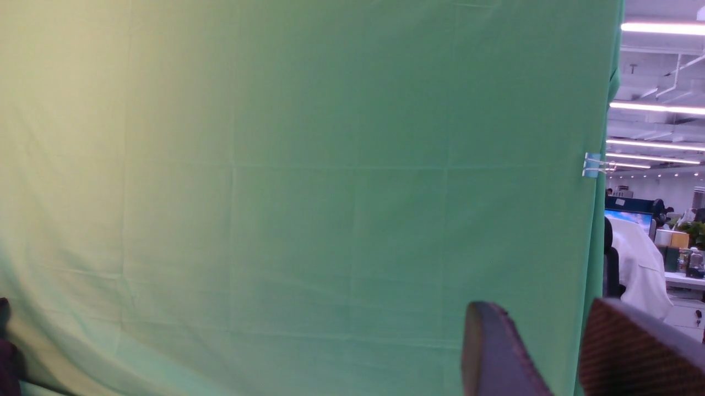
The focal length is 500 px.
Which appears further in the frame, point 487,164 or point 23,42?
point 23,42

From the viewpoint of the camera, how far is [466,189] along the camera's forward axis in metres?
0.674

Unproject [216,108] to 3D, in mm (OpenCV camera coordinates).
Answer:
(-215, -145, 736)

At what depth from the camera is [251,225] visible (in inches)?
28.98

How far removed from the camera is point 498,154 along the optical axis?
0.663 meters

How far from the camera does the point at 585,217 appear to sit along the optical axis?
2.111 ft

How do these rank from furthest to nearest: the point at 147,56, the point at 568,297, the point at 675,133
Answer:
the point at 675,133 > the point at 147,56 > the point at 568,297

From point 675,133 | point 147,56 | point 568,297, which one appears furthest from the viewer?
point 675,133

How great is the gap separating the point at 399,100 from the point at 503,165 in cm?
16.5

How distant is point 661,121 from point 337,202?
17.891 feet

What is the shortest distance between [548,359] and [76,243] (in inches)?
28.97

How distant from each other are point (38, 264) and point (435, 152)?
2.215 ft

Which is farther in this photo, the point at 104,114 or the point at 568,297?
the point at 104,114

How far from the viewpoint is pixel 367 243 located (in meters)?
0.704

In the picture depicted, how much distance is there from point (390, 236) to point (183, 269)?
0.325 metres

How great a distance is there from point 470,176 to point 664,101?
5.429 metres

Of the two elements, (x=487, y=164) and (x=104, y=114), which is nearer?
(x=487, y=164)

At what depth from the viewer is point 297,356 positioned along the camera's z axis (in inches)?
28.99

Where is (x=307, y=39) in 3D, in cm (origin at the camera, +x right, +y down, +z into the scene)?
(-7.7, -23.6, 70.2)

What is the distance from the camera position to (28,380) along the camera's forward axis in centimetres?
84.4

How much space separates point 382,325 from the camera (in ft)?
2.319

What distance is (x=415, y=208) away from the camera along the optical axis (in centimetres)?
68.9

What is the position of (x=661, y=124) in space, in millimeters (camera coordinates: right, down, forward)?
(3053, -845, 5128)
